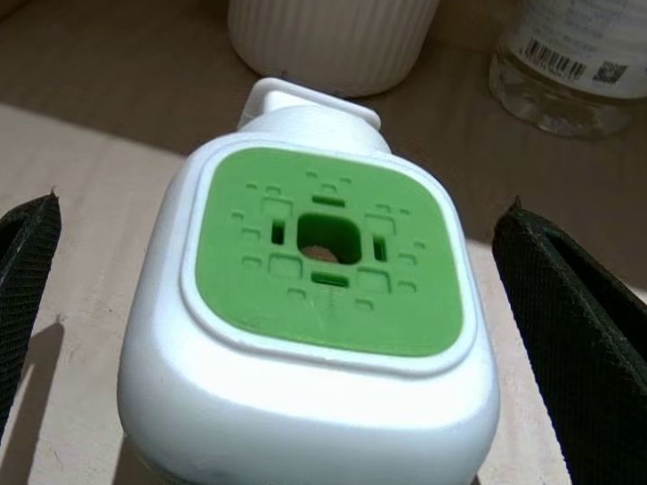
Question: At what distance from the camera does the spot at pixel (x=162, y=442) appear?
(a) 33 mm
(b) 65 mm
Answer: (b)

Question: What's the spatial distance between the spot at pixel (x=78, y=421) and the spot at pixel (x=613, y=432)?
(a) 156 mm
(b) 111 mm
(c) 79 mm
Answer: (b)

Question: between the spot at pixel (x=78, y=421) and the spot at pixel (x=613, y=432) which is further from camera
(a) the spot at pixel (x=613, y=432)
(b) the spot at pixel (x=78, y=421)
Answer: (b)

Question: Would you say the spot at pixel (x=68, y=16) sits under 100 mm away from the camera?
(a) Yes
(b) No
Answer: (b)

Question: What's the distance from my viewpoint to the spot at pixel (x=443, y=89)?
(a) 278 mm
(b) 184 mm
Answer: (a)

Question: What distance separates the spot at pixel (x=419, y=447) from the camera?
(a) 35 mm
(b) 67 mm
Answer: (b)

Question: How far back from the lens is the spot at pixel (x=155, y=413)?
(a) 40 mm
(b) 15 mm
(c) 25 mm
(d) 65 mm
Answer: (d)

